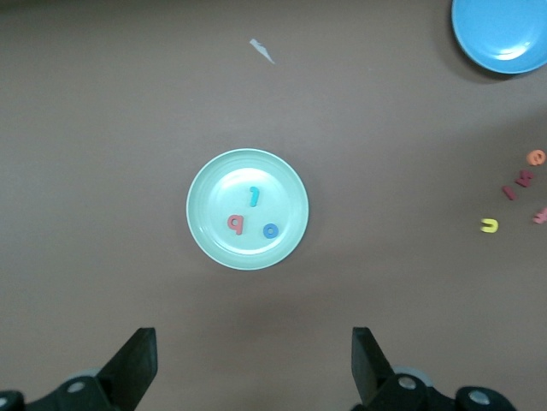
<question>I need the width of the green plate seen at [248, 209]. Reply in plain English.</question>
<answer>In reality, the green plate seen at [248, 209] is 0.198m wide.</answer>
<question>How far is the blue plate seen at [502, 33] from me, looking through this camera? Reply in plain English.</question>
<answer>Looking through the camera, the blue plate seen at [502, 33] is about 0.547m away.</answer>
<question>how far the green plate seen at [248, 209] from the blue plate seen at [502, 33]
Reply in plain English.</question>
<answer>In the real scene, the green plate seen at [248, 209] and the blue plate seen at [502, 33] are separated by 0.514m, point to point.</answer>
